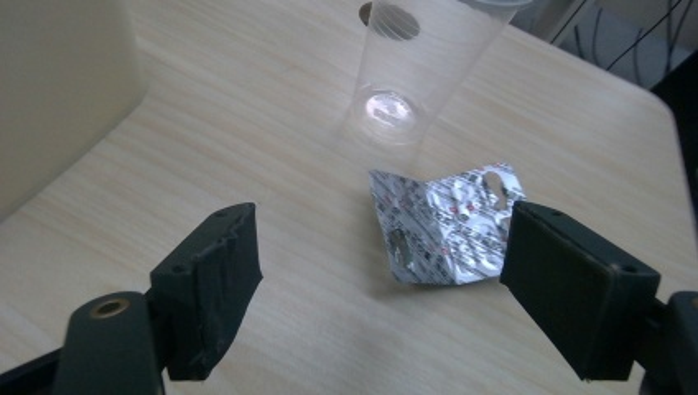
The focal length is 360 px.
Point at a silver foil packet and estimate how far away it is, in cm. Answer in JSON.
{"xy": [445, 218], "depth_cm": 17.8}
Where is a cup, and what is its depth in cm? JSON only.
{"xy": [430, 37], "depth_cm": 14.9}
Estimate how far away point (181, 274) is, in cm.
6.4
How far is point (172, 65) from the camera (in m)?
0.204
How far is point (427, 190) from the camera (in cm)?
18.5
